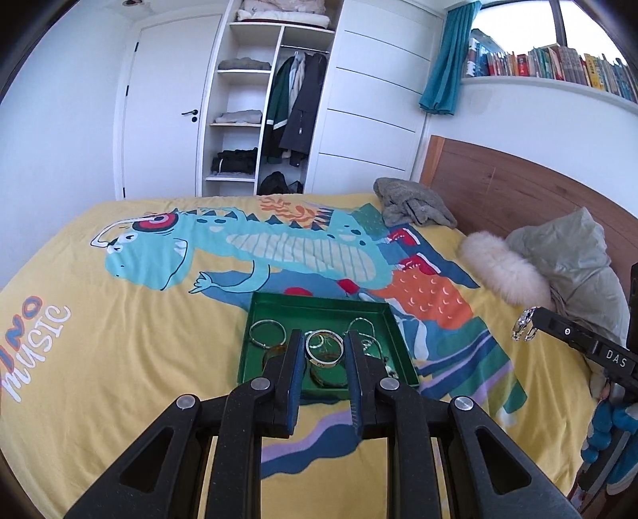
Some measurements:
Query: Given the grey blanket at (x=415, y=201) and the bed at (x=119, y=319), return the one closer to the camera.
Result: the bed
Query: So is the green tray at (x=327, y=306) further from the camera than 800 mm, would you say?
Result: no
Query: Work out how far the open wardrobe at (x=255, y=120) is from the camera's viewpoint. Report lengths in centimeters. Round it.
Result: 134 cm
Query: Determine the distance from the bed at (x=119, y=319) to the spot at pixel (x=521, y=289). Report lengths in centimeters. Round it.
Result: 91 cm
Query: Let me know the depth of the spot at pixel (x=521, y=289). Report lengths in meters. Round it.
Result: 0.46 m
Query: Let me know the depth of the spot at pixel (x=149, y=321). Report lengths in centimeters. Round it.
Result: 39 cm
